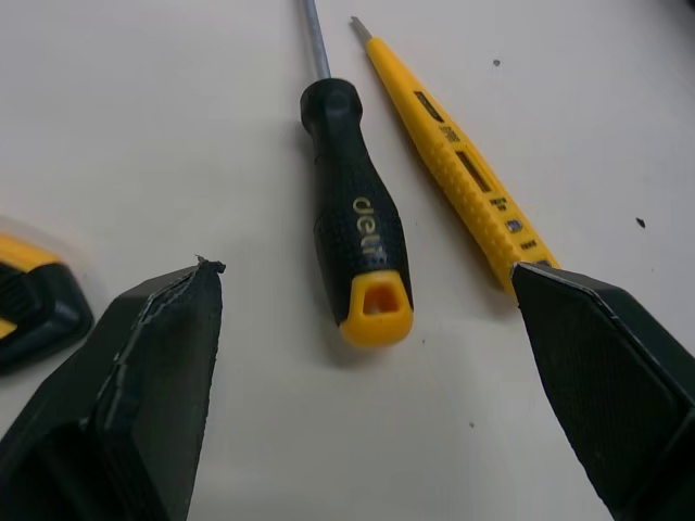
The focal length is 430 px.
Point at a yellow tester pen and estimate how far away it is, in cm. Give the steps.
Pixel: (462, 174)
Edge pixels: (424, 164), (466, 135)
Size in the image = sqrt((466 - 424)^2 + (164 - 135)^2) = 51 px
Actual size ≈ 1.7 cm
Depth = focal length * actual size / size in the image = 430 * 1.7 / 51 = 14.3 cm
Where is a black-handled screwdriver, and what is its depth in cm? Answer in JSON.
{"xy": [354, 234], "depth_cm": 12.3}
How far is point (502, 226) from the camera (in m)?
0.13
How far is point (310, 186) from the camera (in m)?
0.14
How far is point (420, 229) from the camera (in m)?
0.14
